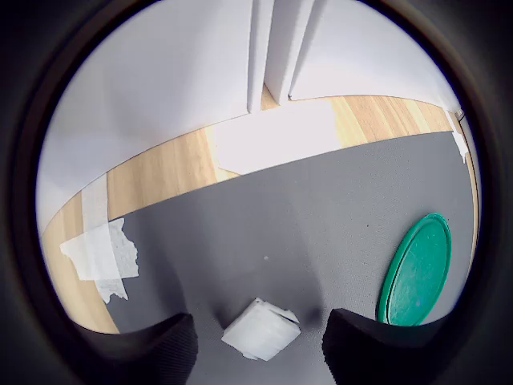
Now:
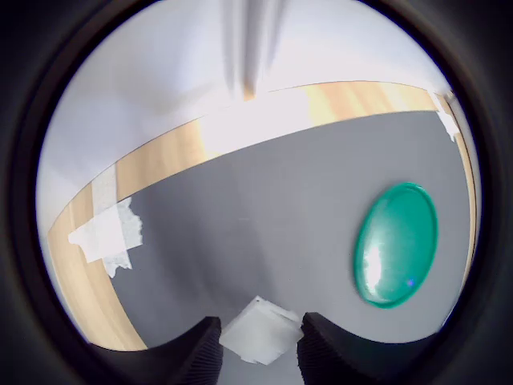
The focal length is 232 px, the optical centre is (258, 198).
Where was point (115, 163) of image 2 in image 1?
[106, 172]
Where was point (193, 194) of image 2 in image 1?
[200, 222]
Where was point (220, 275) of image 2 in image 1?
[231, 317]
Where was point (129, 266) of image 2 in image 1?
[125, 297]
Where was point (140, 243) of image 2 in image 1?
[136, 274]
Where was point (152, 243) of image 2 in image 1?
[150, 275]
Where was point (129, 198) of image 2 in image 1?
[122, 219]
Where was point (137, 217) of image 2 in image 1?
[131, 243]
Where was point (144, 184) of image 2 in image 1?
[140, 204]
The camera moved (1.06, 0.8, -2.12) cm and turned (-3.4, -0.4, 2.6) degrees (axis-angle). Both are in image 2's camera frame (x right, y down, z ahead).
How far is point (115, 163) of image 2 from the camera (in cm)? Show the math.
In image 1: (106, 172)
Lens distortion: too large to triangulate
Estimated depth ≈ 11.9 cm
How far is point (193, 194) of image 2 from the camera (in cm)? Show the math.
In image 1: (200, 222)
Lens distortion: small
Corrected for the turn = (200, 222) rotated by (3.4, 0.4, -2.6) degrees = (203, 211)
Shift in y = 211 − 194 = 17 px
Pixels from centre = 211 − 198 = 13 px
Depth = (focal length × move down − pixels from centre × move ahead) / shift = (232 × 0.8 − 13 × (-2.12)) / 17 = (185.6 − (-27.56)) / 17 = 213.16 / 17 = 12.5 cm
